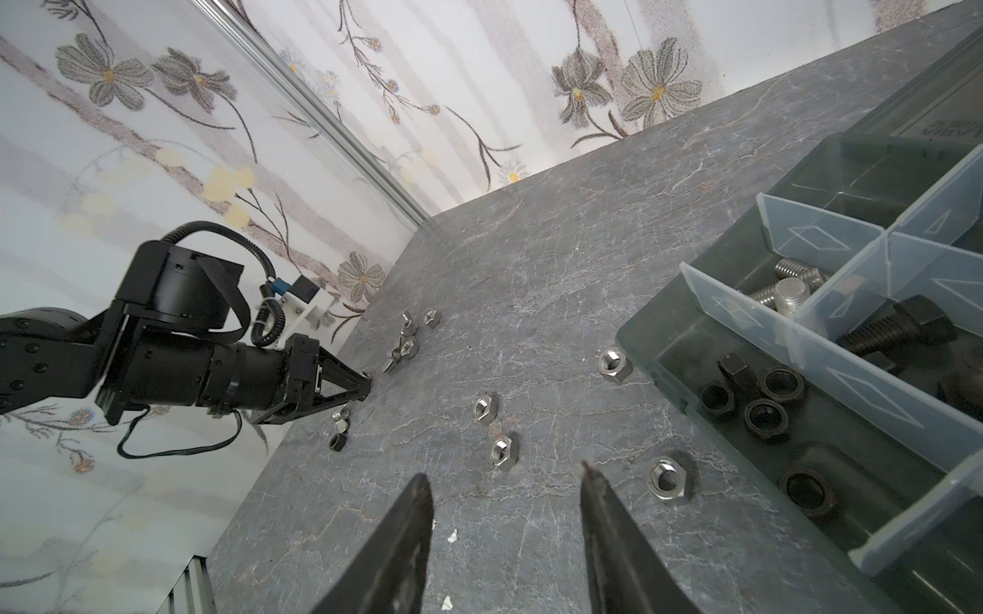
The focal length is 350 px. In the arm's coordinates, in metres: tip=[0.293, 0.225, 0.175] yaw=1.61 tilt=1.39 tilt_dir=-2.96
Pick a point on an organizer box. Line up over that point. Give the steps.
Organizer box: at (646, 330)
Going straight down, the gripper lands at: (698, 606)
Offset right in the image: about 0.034 m, after correcting for the viewing angle (in raw pixels, the point is left of the landing spot)
Offset up in the image: about 0.137 m
Image right, in the arm's axes = (cos(yaw), sin(yaw)) = (cos(1.61), sin(1.61)) = (-0.039, 0.999)
Image up, in the arm's axes = (-sin(yaw), cos(yaw)) = (-0.999, -0.039)
Move = offset right * image right + offset up * image up = 0.034 * (-0.039, 0.999) + 0.137 * (-0.999, -0.039) = (-0.138, 0.029) m
Goal = tip + move = (0.293, 0.225) + (-0.138, 0.029) = (0.155, 0.254) m
Distance to move = sqrt((-0.138)^2 + 0.029^2) = 0.141 m
Lined up to begin with (within 0.02 m)? 0.141 >= 0.02, so no
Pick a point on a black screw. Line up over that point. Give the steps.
Black screw: at (899, 327)
Going straight down, the gripper lands at: (698, 606)
Offset right in the image: about 0.146 m
Offset up in the image: about 0.085 m
Image right, in the arm's axes = (cos(yaw), sin(yaw)) = (cos(1.61), sin(1.61)) = (-0.039, 0.999)
Image up, in the arm's axes = (-sin(yaw), cos(yaw)) = (-0.999, -0.039)
Move = offset right * image right + offset up * image up = 0.146 * (-0.039, 0.999) + 0.085 * (-0.999, -0.039) = (-0.091, 0.143) m
Goal = tip + move = (0.293, 0.225) + (-0.091, 0.143) = (0.202, 0.368) m
Distance to move = sqrt((-0.091)^2 + 0.143^2) = 0.169 m
Lined up to begin with (within 0.02 m)? 0.169 >= 0.02, so no
